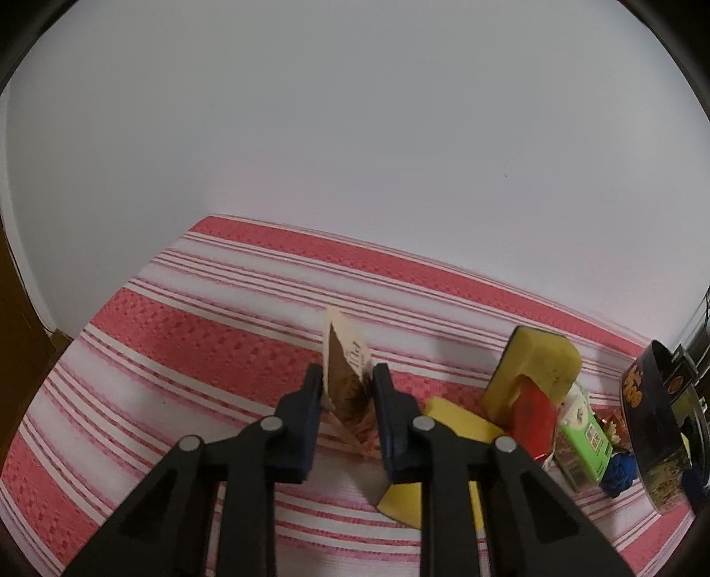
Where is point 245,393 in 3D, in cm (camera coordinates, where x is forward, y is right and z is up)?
(14.9, -6.3, -5.4)

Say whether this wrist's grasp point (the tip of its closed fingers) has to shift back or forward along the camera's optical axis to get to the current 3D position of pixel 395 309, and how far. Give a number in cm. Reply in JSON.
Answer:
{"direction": "forward", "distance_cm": 10.8}

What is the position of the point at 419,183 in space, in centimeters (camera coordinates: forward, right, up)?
(27.6, 7.6, 13.1)

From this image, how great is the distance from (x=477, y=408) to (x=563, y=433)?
7.0cm

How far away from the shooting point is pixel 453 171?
10.25 inches

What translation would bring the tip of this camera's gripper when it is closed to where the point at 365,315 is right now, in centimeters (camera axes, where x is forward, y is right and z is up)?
(9.5, 1.3, 2.4)

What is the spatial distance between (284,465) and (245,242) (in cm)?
25.9

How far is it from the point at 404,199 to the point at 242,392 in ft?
0.833

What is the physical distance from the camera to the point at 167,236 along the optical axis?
13.85 inches

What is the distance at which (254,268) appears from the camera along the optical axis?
0.803 ft

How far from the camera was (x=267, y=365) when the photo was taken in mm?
169

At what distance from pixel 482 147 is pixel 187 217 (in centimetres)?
39.1

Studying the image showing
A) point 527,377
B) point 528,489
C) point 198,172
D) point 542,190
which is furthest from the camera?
point 198,172

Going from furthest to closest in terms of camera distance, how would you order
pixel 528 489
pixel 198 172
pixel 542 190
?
pixel 198 172 > pixel 542 190 > pixel 528 489

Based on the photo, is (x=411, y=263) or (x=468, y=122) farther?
(x=411, y=263)

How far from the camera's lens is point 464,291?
0.288m

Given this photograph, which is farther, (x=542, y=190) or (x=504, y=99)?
(x=542, y=190)

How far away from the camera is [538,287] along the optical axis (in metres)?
0.334

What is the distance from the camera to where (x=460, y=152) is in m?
0.245

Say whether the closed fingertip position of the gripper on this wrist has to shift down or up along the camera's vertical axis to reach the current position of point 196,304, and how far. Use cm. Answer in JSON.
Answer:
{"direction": "up", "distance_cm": 3.3}

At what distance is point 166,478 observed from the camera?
4.9cm

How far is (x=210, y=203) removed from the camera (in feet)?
1.033

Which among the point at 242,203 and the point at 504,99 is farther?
the point at 242,203

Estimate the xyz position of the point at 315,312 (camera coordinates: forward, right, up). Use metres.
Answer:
(0.216, -0.028, -0.008)

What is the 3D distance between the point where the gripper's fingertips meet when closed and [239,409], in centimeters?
6.9

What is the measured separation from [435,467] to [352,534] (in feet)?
0.273

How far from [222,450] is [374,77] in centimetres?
30.9
